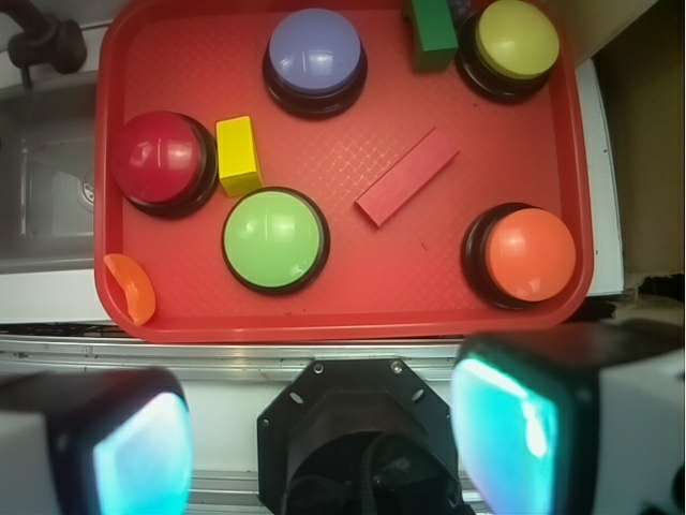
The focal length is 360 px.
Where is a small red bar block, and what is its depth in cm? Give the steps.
Location: (406, 177)
Endpoints: (367, 214), (450, 138)
Size in the image = sqrt((450 - 367)^2 + (214 - 138)^2) = 113 px
Physical size: about 9.4 cm
Distance from the camera = focal length * physical size / size in the image = 360 * 9.4 / 113 = 29.9 cm
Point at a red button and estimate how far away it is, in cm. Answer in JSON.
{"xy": [158, 159], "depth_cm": 26.2}
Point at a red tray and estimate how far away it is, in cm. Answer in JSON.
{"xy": [193, 64], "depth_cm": 30.0}
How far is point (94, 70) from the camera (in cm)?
30.2
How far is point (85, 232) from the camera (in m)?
0.298
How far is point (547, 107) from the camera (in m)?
0.300
